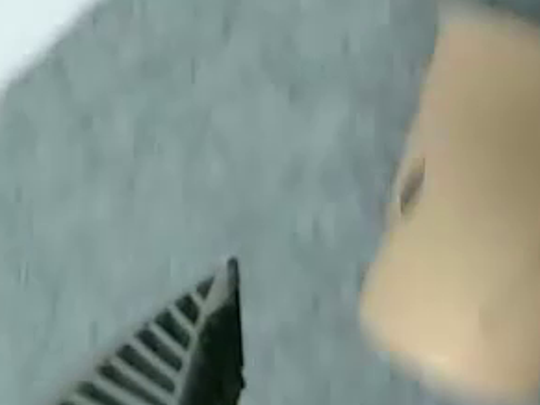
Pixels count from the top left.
<question>Depth of point (67, 326) from the viewer (cm)? Round it.</question>
<answer>31 cm</answer>
<question>Point (90, 318) and point (364, 348): which of them is farther from the lens?</question>
<answer>point (90, 318)</answer>
<question>If I'm looking through this camera, how far away is point (277, 93) (cm)? Round it.</question>
<answer>30 cm</answer>
